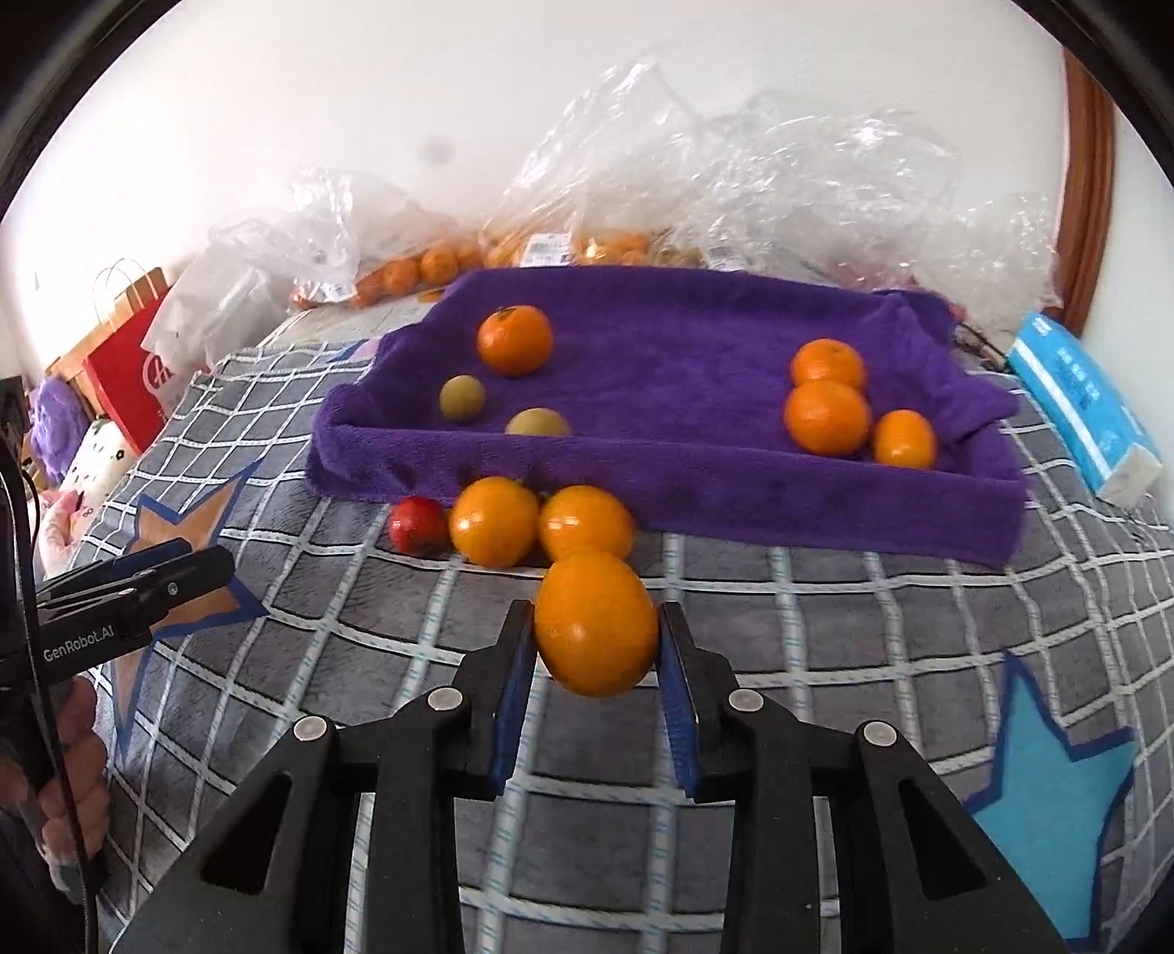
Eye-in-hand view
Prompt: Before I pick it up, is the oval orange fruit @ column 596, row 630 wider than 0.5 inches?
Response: Yes.

